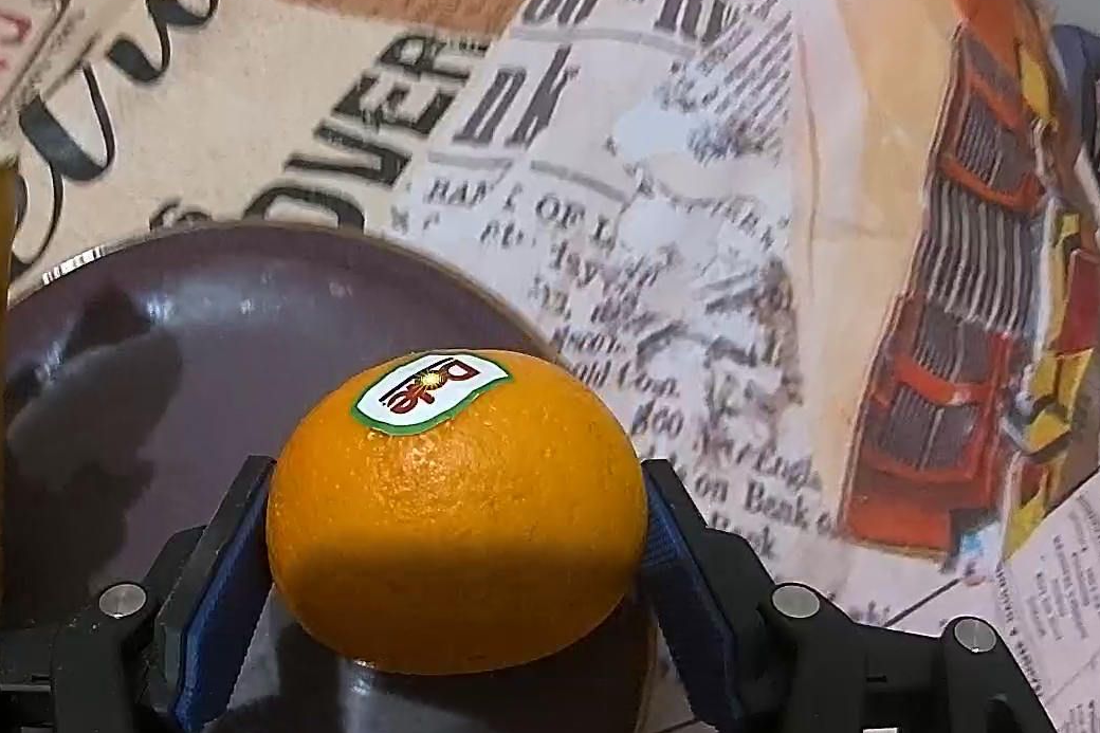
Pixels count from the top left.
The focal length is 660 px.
Estimate the distance that separates the sticker @ (421, 392) and the big orange @ (457, 516). (Unit: centimeters) A rough figure will do.

approx 2 centimeters

longest dimension the sticker @ (421, 392)
(Unit: centimeters) A rough figure will do.

Looks like 2 centimeters.

